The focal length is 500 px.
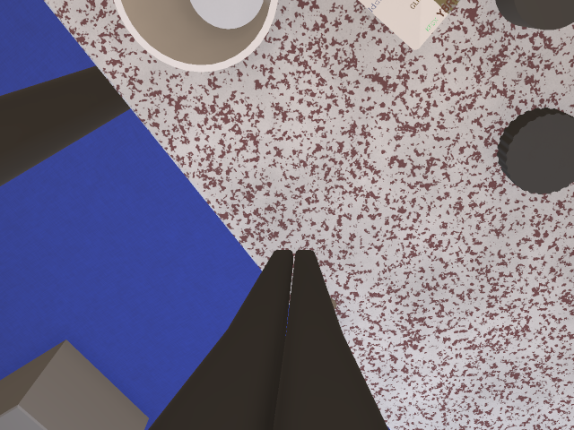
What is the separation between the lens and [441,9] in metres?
0.278

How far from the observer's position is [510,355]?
14.60 inches

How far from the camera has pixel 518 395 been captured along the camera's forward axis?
15.20 inches

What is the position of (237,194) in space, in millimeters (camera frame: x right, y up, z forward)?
(-33, 13, 332)

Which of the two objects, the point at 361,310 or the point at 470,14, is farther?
the point at 361,310

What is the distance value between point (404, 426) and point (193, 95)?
1.004 ft

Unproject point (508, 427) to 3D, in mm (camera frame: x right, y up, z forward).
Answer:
(181, -174, 400)

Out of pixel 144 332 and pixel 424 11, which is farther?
pixel 144 332

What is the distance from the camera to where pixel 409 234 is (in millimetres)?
336

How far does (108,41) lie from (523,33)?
0.240m

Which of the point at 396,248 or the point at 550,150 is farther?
the point at 396,248

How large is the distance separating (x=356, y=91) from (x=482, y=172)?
97mm

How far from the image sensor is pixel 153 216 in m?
1.326

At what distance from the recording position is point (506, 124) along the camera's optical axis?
302mm

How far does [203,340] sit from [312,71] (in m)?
1.293

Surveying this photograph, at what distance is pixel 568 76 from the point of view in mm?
288

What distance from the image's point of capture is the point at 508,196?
0.320 meters

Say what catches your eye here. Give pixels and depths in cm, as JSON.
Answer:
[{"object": "cap", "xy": [543, 150], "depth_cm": 29.0}]
